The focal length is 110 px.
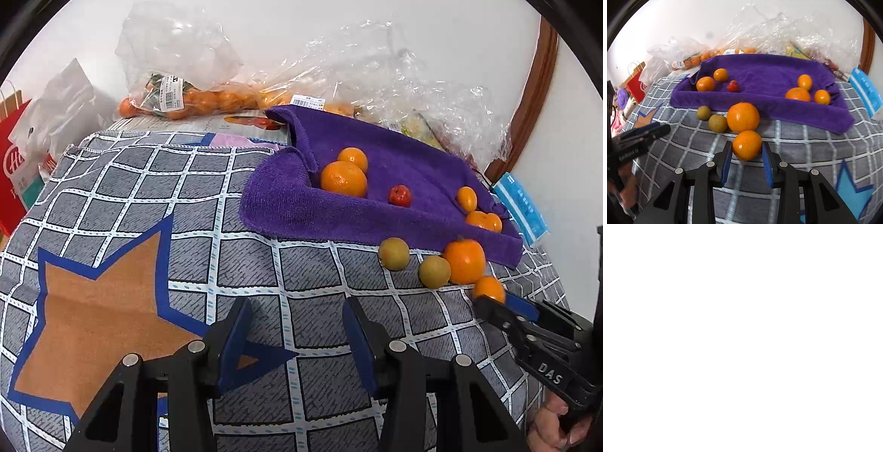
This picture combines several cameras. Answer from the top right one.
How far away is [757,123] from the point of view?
141 mm

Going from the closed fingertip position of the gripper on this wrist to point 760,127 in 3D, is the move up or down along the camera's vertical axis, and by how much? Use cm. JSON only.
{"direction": "up", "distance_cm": 2.2}

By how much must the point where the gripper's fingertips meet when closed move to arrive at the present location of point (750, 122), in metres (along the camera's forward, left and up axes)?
(0.002, -0.003, 0.029)

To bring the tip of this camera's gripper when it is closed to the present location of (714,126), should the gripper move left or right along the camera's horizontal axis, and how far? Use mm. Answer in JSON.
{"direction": "left", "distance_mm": 45}

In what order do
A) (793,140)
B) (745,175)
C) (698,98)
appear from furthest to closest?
(698,98) → (793,140) → (745,175)

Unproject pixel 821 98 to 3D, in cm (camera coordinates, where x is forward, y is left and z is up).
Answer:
(14.9, -12.9, 3.2)

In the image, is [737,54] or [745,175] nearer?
[745,175]

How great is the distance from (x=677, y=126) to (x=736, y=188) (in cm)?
14.8

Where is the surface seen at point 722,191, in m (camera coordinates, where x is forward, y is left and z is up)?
(0.097, 0.027, -0.085)

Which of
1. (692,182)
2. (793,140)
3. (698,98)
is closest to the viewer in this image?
(692,182)

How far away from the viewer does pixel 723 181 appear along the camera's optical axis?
66 millimetres

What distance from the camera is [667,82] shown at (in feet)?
0.951

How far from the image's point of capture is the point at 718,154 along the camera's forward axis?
3.63 inches

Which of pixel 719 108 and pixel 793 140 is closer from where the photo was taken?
pixel 793 140

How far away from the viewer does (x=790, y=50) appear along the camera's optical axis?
274 millimetres

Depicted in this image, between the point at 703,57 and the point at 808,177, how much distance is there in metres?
0.480

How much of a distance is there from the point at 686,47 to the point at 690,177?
397 mm

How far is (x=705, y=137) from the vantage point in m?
0.149

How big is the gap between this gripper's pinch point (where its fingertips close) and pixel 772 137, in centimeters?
3.8

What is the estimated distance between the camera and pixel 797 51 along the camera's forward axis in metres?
0.266

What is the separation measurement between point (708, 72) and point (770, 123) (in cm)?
21.9

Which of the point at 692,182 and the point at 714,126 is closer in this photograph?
the point at 692,182

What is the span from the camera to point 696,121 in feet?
0.562

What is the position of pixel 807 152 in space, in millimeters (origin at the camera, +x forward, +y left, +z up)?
(118, -80, -46)

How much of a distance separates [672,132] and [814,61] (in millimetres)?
391

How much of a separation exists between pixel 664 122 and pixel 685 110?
0.055 metres

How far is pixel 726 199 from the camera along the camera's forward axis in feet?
0.296
